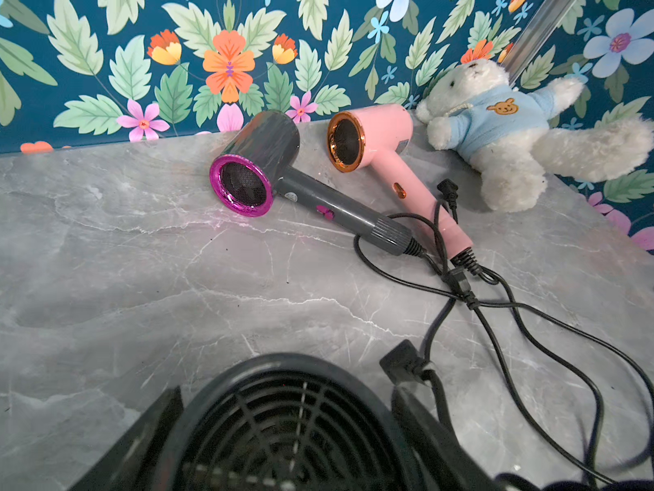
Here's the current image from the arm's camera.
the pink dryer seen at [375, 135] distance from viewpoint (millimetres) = 372
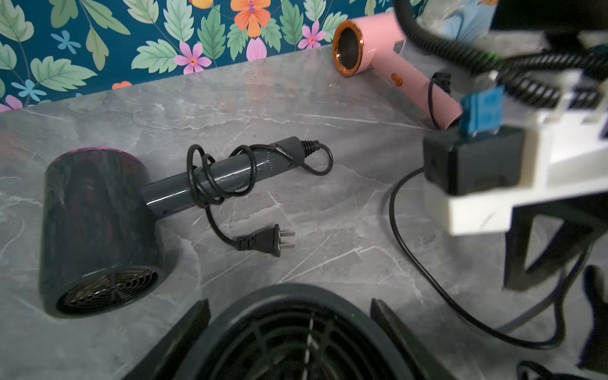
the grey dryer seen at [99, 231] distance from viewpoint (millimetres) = 148
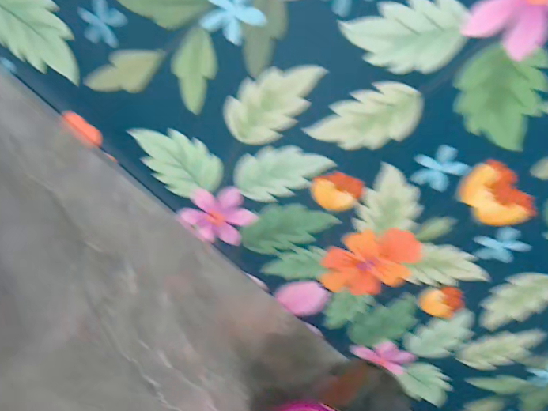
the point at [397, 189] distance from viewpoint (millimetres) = 439
